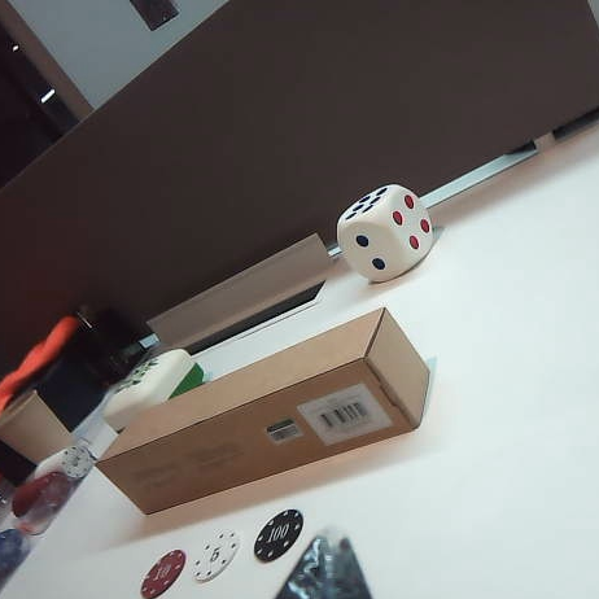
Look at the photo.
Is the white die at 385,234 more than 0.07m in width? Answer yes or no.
yes

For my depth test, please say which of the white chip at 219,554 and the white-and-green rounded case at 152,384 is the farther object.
the white-and-green rounded case

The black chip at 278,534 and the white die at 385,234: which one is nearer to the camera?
the black chip

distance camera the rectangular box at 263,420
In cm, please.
approximately 43.4cm

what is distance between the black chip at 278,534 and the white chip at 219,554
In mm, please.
approximately 54mm

